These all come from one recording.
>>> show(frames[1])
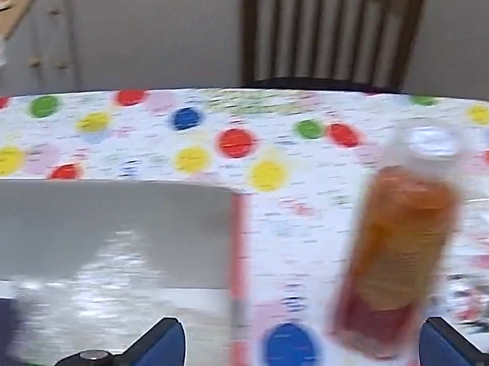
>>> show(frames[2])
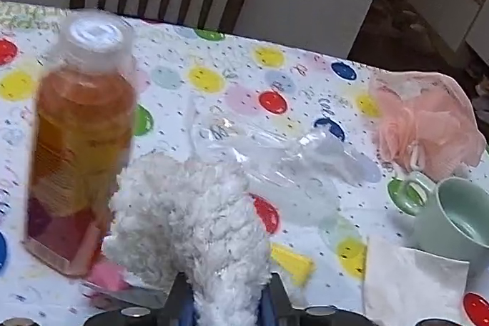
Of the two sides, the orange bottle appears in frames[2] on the left.
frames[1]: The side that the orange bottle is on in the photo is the right.
